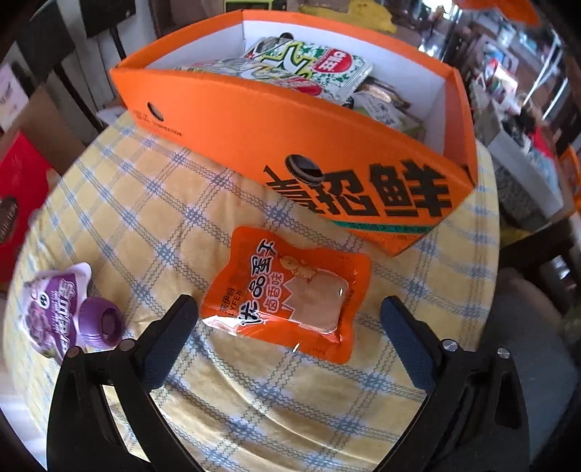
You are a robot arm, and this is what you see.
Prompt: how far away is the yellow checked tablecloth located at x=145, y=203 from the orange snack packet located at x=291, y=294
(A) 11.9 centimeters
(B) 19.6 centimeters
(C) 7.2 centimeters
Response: (A) 11.9 centimeters

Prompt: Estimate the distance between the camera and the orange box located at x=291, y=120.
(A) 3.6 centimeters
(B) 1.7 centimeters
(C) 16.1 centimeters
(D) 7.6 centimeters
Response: (D) 7.6 centimeters

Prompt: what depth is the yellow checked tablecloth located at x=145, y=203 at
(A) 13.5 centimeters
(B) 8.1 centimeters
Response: (A) 13.5 centimeters

